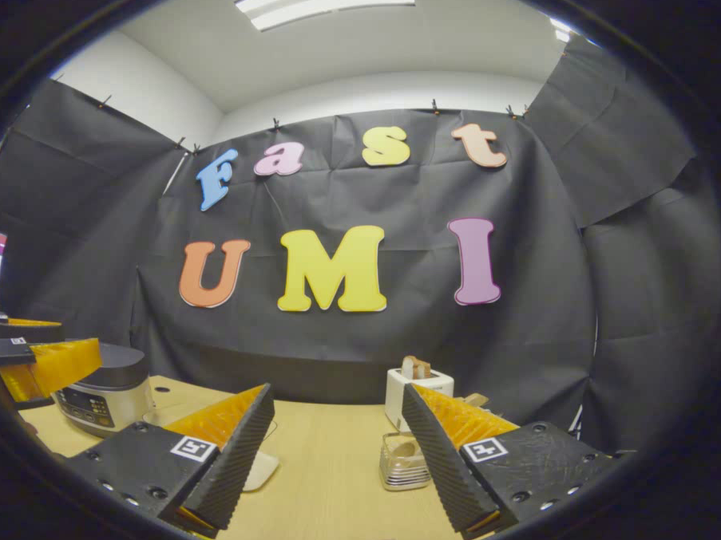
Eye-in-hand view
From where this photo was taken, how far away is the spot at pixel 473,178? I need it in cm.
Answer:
89.4 cm.
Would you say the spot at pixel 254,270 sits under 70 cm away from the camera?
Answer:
No.
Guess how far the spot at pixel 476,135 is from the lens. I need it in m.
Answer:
0.978 m.
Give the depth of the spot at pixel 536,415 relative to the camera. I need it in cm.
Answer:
57.8 cm.
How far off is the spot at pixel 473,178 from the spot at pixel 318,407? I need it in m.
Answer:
1.063 m.
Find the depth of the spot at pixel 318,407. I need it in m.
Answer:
0.695 m.
